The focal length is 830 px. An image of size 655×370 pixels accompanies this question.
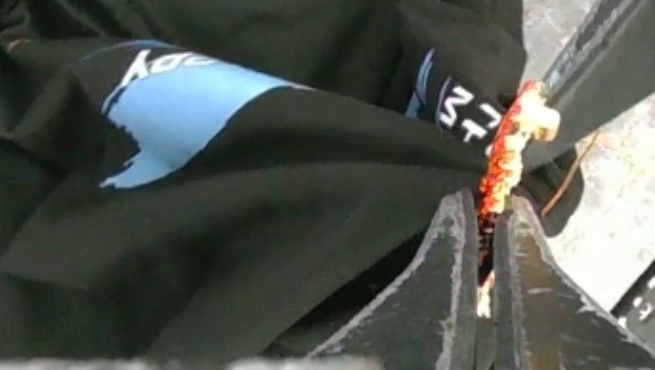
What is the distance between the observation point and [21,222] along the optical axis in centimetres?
31.7

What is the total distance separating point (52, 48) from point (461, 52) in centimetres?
15.0

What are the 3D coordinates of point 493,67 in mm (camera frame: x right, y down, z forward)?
(69, -48, 334)

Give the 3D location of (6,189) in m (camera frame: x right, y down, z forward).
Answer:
(-0.109, 0.001, 0.318)

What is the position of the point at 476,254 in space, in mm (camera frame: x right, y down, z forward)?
(21, 10, 114)

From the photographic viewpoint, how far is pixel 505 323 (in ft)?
0.299

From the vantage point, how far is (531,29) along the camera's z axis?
0.416 metres

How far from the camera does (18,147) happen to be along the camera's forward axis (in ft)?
1.035

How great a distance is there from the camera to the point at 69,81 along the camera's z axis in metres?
0.299

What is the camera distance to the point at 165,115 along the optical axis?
0.915 feet

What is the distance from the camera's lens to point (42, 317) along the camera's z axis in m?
0.320

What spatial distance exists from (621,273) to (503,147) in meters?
0.305

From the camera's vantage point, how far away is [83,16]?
0.321 meters

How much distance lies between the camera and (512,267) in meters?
0.104
